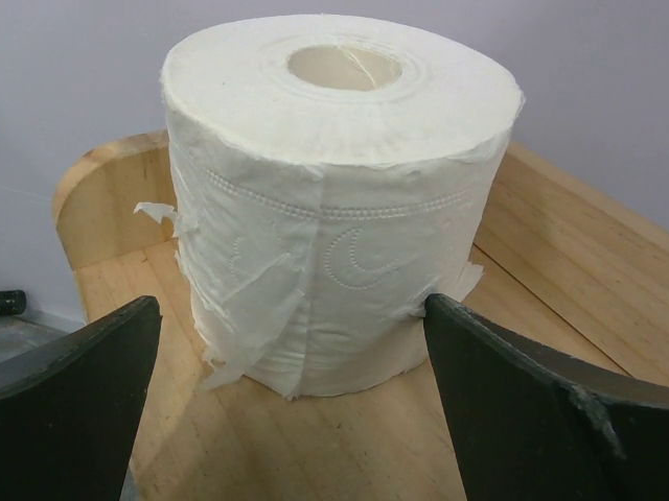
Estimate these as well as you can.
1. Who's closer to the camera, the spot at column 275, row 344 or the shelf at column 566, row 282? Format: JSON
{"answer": "spot at column 275, row 344"}
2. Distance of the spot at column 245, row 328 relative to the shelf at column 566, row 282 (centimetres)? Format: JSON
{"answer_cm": 14.2}
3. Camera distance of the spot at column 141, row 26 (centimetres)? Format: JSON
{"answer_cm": 37.2}
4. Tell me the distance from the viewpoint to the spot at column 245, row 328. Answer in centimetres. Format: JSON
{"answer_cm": 14.0}
